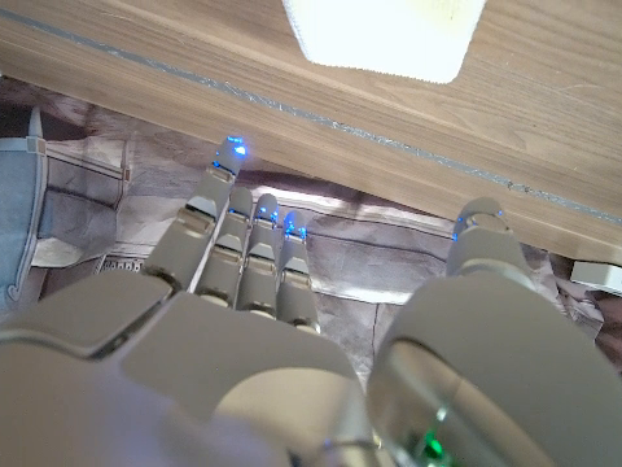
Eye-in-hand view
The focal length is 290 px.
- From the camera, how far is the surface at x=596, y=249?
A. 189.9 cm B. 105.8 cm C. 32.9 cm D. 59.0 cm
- D
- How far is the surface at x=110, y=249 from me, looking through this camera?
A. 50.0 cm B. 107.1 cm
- A
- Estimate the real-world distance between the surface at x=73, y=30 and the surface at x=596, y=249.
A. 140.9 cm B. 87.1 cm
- B
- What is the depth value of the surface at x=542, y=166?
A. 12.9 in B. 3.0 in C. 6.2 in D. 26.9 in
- A
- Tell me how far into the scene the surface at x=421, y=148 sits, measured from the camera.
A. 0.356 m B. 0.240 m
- A
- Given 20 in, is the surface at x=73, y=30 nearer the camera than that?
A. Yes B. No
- A
